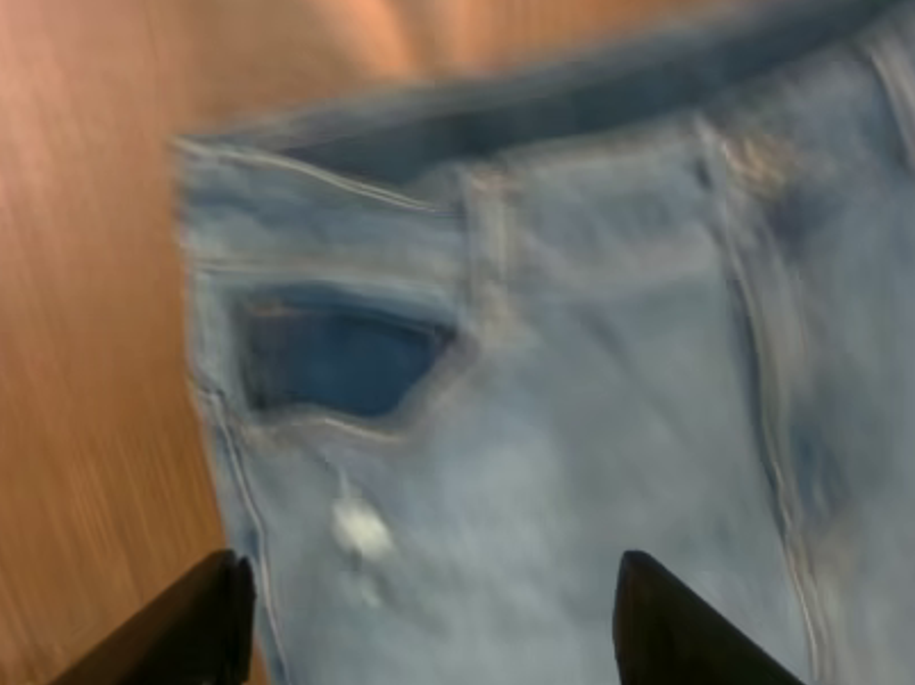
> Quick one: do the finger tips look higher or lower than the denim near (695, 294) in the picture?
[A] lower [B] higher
A
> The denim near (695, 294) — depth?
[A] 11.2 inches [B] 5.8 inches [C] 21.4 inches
A
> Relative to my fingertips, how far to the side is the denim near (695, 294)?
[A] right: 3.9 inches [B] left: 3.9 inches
A
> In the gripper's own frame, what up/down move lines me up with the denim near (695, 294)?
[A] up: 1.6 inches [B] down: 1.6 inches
B
